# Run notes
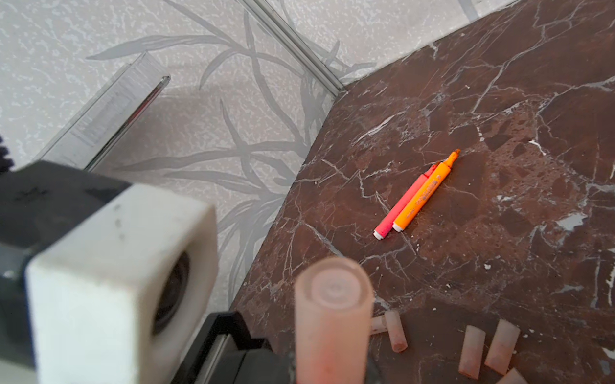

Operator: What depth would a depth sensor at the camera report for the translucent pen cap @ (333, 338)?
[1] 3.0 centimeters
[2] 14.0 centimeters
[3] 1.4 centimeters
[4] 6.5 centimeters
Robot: [4]
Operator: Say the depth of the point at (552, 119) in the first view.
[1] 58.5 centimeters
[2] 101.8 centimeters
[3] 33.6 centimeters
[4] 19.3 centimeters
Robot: [3]
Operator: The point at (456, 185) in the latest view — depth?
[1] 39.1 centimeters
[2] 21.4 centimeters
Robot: [1]
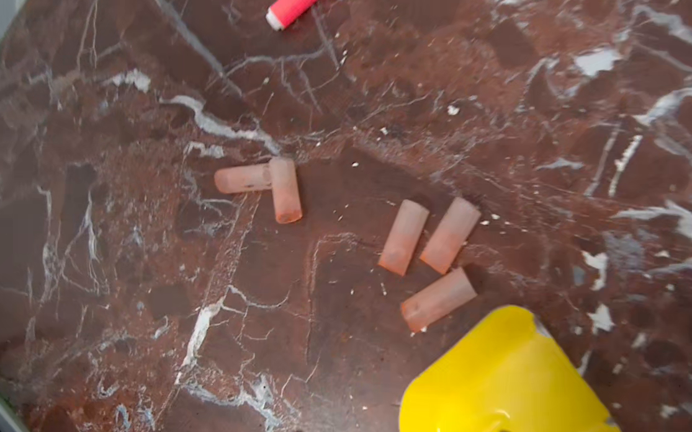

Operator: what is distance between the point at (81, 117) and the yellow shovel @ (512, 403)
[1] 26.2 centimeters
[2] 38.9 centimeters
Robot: [2]
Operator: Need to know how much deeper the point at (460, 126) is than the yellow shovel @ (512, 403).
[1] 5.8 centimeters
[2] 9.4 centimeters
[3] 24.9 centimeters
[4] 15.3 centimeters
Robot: [1]
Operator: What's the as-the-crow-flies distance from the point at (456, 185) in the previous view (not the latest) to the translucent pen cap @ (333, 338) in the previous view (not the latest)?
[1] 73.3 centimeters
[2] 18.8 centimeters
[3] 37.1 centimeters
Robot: [3]
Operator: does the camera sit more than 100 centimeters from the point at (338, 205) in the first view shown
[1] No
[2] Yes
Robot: [1]
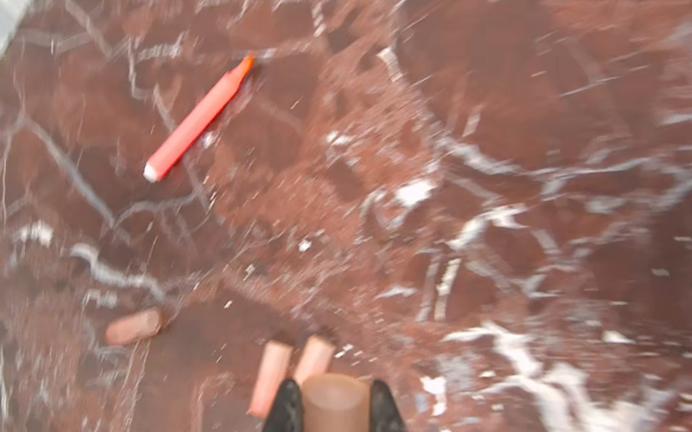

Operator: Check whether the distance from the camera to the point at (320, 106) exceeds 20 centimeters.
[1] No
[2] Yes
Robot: [2]
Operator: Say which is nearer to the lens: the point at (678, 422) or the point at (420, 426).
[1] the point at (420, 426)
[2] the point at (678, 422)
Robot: [2]
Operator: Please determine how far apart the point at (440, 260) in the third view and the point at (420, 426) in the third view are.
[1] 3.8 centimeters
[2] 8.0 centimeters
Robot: [2]
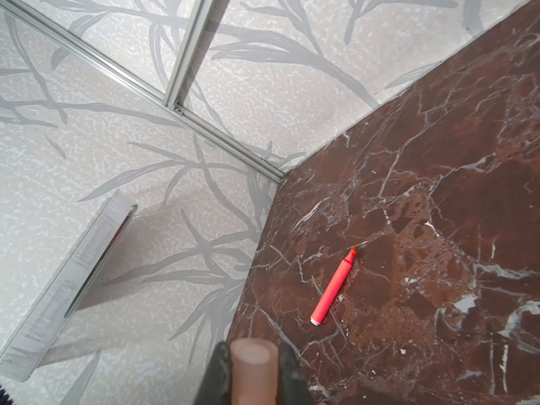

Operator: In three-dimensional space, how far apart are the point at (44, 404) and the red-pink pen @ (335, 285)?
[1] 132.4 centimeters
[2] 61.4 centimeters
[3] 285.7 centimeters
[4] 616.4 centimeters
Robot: [2]
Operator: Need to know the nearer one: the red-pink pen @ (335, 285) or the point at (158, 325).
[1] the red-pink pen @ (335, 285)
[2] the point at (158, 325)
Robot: [1]
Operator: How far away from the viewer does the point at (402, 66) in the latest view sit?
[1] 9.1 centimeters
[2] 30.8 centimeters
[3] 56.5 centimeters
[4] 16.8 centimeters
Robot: [3]
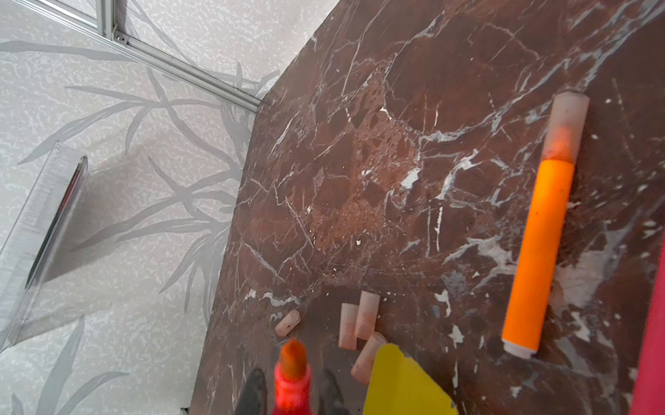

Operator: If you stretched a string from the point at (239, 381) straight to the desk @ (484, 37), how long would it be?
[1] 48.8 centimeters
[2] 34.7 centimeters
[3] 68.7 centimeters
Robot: [1]
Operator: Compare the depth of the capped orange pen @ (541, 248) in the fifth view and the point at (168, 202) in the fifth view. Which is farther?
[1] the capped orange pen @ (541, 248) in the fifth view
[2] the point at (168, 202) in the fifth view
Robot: [2]
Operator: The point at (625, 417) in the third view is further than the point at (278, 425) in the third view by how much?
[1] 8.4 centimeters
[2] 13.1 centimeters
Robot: [2]
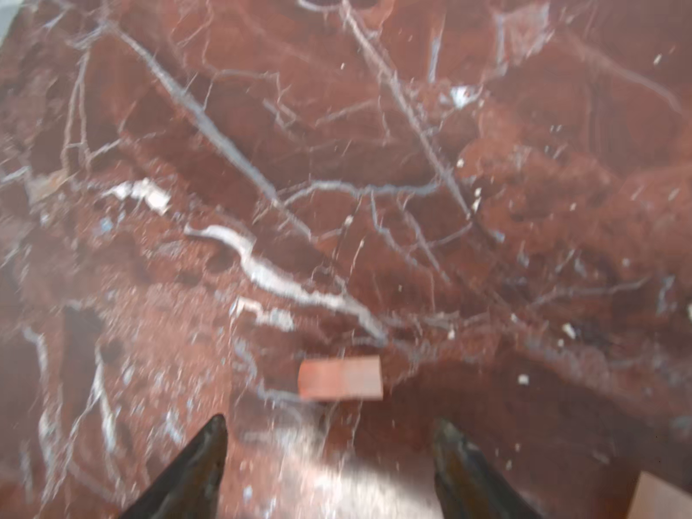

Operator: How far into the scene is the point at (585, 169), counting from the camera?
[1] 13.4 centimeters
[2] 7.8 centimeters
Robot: [1]
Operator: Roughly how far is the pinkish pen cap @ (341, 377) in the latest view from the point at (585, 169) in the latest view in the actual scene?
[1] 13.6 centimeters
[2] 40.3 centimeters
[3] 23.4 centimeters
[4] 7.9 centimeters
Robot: [1]
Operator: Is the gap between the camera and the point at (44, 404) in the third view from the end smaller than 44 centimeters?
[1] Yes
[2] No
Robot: [2]
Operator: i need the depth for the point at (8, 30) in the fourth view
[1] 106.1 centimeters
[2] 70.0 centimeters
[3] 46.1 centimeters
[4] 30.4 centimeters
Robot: [2]
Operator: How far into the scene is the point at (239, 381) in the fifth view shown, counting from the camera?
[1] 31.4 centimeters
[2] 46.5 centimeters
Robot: [2]
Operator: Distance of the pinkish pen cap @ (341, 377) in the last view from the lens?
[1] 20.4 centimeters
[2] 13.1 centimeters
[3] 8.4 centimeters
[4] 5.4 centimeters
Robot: [2]
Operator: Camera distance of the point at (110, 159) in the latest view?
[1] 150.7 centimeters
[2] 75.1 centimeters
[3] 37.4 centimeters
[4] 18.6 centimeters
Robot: [4]
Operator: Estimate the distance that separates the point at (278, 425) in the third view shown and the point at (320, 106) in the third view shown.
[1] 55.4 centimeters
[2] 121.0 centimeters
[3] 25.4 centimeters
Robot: [3]
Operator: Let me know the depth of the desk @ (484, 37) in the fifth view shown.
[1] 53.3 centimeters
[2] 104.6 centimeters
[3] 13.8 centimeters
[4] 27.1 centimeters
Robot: [4]
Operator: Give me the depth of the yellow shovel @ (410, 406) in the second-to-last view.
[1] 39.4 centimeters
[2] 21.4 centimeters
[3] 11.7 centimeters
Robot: [2]
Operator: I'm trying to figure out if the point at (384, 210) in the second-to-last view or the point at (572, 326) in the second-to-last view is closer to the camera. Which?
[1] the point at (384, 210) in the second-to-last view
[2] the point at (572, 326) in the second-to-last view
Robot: [2]
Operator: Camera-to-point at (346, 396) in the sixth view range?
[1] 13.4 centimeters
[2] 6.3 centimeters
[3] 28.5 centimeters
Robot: [1]
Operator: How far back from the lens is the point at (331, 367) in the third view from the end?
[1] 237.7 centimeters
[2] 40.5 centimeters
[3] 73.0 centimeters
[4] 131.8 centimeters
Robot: [2]
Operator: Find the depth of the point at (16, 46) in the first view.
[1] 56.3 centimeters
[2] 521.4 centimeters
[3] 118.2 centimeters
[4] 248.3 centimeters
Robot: [1]
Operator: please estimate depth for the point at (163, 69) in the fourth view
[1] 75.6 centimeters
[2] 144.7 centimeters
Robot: [1]
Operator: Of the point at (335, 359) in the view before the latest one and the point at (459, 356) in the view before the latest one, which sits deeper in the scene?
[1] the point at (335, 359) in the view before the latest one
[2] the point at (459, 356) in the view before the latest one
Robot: [1]
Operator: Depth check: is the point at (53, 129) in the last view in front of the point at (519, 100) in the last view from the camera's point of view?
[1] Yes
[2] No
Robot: [2]
